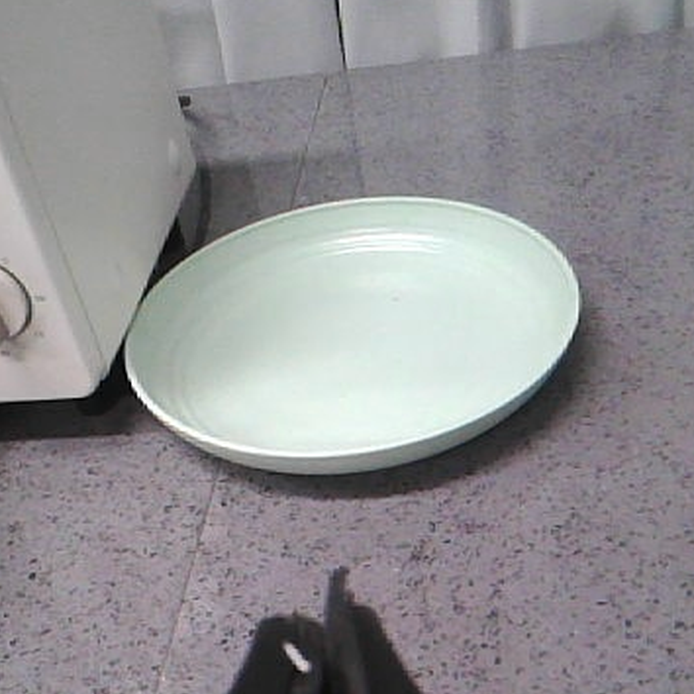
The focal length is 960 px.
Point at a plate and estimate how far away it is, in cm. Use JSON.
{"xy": [353, 336], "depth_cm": 44.5}
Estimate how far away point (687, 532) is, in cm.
33.1
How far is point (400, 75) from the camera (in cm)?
69.5
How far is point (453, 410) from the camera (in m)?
0.390
